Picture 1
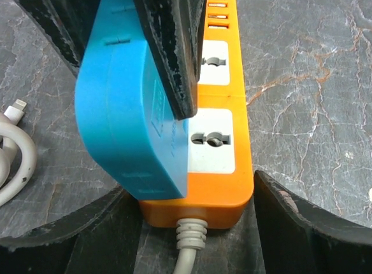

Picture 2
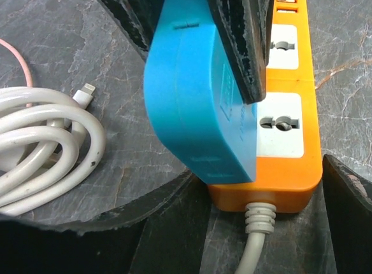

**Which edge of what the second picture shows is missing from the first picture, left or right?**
left

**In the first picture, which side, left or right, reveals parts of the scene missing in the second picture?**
right

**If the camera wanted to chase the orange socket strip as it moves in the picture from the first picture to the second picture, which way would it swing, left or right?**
right

